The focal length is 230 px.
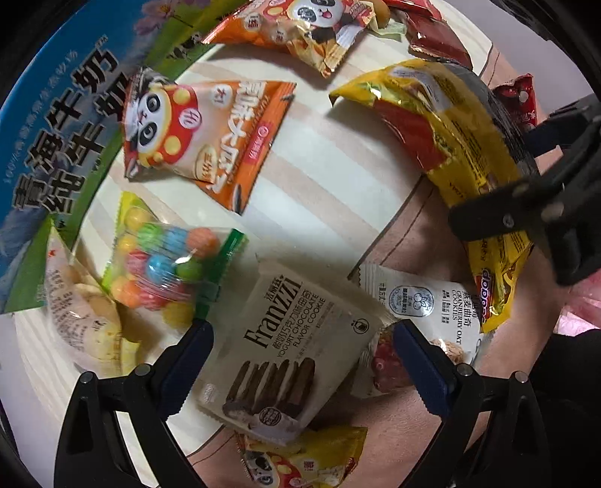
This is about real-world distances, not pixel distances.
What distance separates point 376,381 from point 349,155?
0.528 ft

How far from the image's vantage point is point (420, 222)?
0.14m

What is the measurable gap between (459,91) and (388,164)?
10.1 centimetres

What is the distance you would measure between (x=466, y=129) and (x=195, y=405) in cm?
31.4

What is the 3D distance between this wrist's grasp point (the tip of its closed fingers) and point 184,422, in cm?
16.5

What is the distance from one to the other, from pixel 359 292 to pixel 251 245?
0.08 meters

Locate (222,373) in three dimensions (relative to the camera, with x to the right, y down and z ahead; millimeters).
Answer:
(-59, 88, 144)

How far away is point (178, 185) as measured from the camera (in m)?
0.16

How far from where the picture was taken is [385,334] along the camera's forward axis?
13.9 cm

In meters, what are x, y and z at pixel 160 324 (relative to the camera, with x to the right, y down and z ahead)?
(-0.111, 0.056, 0.149)

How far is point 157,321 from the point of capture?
0.15 m

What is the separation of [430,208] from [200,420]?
252 millimetres

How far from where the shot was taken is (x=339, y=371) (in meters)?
0.14

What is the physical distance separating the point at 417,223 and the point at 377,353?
3.66 inches

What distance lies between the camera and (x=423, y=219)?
5.65 inches

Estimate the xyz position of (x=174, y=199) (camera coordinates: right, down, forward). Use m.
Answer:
(-0.100, -0.042, 0.157)

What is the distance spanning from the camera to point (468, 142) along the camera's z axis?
0.413ft

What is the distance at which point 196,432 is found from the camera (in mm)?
146

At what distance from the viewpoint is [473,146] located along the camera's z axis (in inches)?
4.95

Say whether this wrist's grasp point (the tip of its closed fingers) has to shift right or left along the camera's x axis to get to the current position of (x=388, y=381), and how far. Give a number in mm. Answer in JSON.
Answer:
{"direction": "right", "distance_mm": 61}
